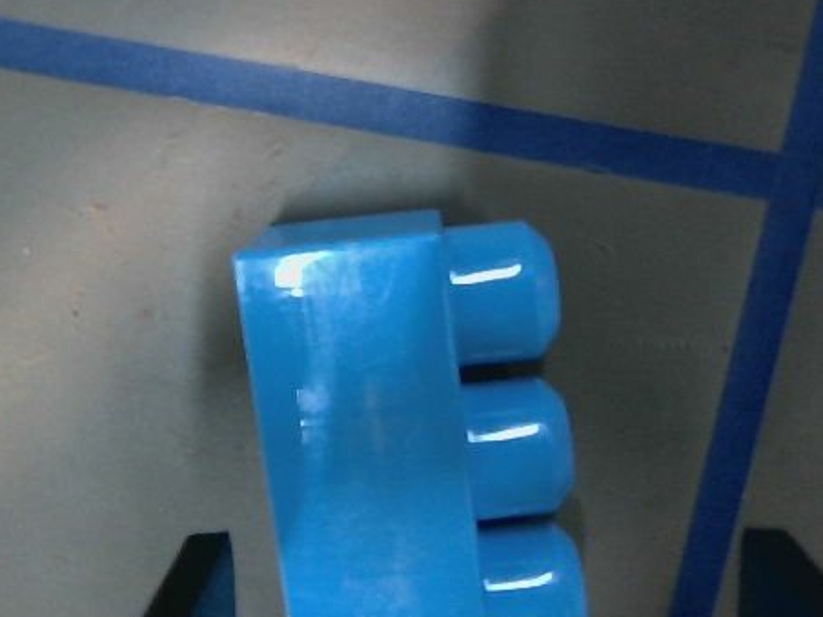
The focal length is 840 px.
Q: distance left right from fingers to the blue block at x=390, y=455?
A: left 1.9 centimeters
